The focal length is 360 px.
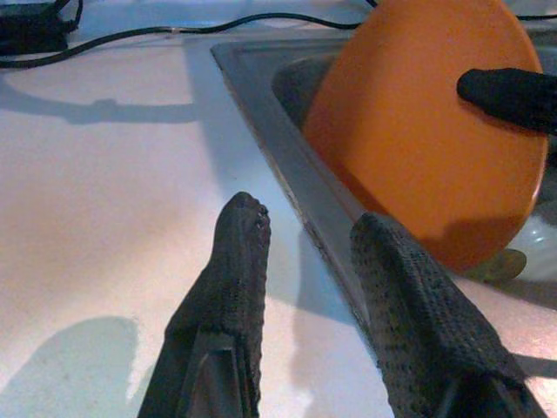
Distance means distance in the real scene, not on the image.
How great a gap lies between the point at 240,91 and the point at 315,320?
0.212 m

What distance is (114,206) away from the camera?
0.181m

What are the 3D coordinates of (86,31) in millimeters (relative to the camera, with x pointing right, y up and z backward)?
(-199, 185, -358)

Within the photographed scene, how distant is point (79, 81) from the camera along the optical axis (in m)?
0.290

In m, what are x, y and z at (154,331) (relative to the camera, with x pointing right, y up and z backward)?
(-0.047, -0.044, -0.132)

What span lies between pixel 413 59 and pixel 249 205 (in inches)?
9.19

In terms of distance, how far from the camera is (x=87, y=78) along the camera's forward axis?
295mm

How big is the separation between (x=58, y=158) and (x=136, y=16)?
9.34 inches

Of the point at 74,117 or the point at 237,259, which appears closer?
the point at 237,259

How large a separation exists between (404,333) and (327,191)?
0.133 m

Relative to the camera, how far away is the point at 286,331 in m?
0.132

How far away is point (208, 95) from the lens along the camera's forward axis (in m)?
0.284

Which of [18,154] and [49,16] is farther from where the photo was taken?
[49,16]

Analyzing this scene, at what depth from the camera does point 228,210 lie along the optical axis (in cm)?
9.6

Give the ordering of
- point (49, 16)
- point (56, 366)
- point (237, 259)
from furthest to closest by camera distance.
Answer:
1. point (49, 16)
2. point (56, 366)
3. point (237, 259)

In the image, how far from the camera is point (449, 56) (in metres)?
0.245

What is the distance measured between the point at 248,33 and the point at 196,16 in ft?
0.198

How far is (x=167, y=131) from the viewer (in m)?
0.238

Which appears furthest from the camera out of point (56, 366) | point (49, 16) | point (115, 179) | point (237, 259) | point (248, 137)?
point (49, 16)

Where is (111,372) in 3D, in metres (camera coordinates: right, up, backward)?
(-0.058, -0.055, -0.121)

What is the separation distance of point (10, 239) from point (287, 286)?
0.129 metres

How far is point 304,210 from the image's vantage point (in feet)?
0.580
